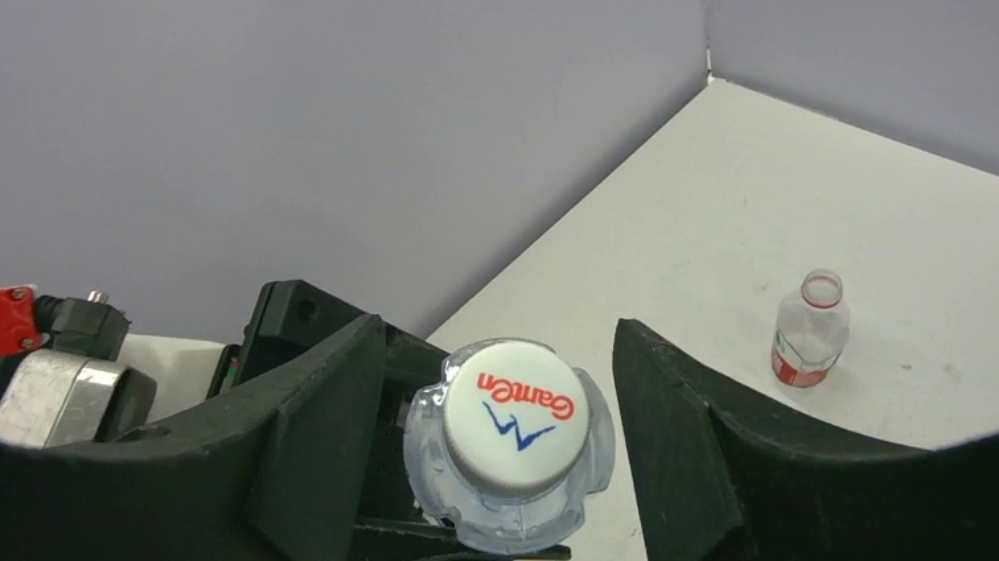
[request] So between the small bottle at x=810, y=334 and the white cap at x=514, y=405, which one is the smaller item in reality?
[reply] the white cap
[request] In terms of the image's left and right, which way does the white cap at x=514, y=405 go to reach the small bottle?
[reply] right
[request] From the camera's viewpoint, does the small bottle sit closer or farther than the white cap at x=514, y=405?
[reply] farther
